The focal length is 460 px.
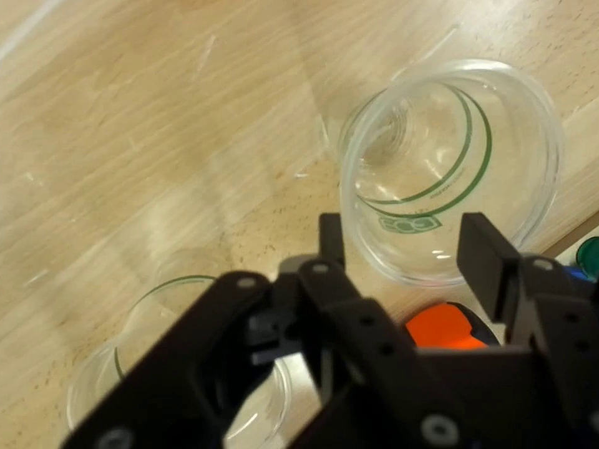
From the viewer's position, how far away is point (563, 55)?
10.99 inches

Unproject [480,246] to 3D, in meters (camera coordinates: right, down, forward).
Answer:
(0.061, 0.007, 0.149)

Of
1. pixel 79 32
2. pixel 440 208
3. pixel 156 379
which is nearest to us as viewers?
pixel 156 379

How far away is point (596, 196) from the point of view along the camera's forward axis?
32.0 cm

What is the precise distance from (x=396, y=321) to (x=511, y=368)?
254 millimetres

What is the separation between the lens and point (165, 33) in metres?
0.247

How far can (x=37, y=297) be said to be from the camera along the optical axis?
29.1 cm

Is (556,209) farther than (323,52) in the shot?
Yes

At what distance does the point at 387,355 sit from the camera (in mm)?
83

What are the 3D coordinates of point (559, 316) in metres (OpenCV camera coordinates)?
(0.055, 0.019, 0.093)

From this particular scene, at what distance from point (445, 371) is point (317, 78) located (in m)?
0.212

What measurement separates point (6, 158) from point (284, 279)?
8.18 inches

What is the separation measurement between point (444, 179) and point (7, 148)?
0.838 feet

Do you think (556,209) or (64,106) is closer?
(64,106)

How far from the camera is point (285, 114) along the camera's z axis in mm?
270

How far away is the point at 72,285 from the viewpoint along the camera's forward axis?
291 mm

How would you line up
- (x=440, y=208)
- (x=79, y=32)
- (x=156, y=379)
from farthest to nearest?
(x=440, y=208) → (x=79, y=32) → (x=156, y=379)

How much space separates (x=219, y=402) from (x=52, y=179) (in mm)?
220

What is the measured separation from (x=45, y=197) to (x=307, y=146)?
0.152 meters

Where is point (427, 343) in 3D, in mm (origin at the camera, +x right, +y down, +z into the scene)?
(90, 83, 314)

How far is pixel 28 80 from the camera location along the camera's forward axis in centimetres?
24.8

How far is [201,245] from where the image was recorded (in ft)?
0.959
